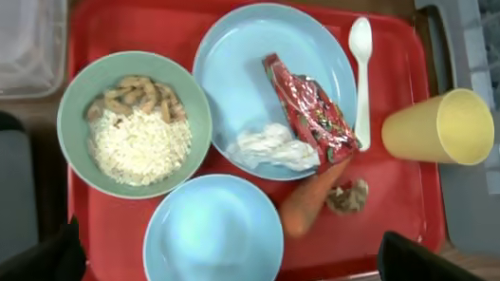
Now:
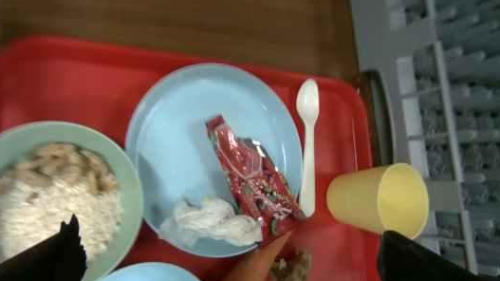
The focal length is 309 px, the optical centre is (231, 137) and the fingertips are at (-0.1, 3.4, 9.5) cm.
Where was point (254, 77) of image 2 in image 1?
[307, 15]
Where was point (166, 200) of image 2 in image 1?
[229, 129]
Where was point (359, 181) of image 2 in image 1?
[416, 113]
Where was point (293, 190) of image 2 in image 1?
[348, 121]
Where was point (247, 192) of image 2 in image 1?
[303, 123]
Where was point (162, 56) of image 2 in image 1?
out of view
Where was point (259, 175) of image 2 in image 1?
[314, 107]
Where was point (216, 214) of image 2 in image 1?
[276, 137]
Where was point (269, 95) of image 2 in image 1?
[322, 33]
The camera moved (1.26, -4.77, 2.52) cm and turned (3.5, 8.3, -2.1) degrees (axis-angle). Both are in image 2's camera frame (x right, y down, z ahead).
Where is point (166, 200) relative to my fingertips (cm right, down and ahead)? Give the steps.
In image 1: (229, 129)
Lens distortion: small
Corrected for the turn = (229, 129) rotated by (-3.5, -8.3, 2.1) degrees = (184, 147)
Disparity in y = 147 − 200 = -53 px
Pixels from centre = 147 − 137 = 10 px
Depth = (focal length × move down − pixels from centre × move ahead) ÷ disparity = (309 × (-4.77) − 10 × 2.52) ÷ (-53) = (-1473.93 − 25.2) ÷ (-53) = -1499.13 ÷ (-53) = 28.3 cm
Right of the camera = (x − centre x) × depth ÷ focal length = (166 − 231) × 28.3 ÷ 309 = -6.0 cm
Down from the camera = (y − centre y) × depth ÷ focal length = (200 − 137) × 28.3 ÷ 309 = 5.8 cm
Offset = (right, down, depth) − fingertips = (-6.0, 5.8, 28.3) − (-0.1, 3.4, 9.5) = (-5.9, 2.4, 18.8) cm
Between the fingers? no
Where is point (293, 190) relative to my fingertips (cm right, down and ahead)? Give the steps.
In image 1: (348, 121)
Lens distortion: small
Corrected for the turn = (348, 121) rotated by (-3.5, -8.3, 2.1) degrees = (299, 144)
Disparity in y = 144 − 190 = -46 px
Pixels from centre = 144 − 137 = 7 px
Depth = (focal length × move down − pixels from centre × move ahead) ÷ disparity = (309 × (-4.77) − 7 × 2.52) ÷ (-46) = (-1473.93 − 17.64) ÷ (-46) = -1491.57 ÷ (-46) = 32.4 cm
Right of the camera = (x − centre x) × depth ÷ focal length = (293 − 231) × 32.4 ÷ 309 = 6.5 cm
Down from the camera = (y − centre y) × depth ÷ focal length = (190 − 137) × 32.4 ÷ 309 = 5.6 cm
Offset = (right, down, depth) − fingertips = (6.5, 5.6, 32.4) − (-0.1, 3.4, 9.5) = (6.6, 2.2, 22.9) cm
Between the fingers? no
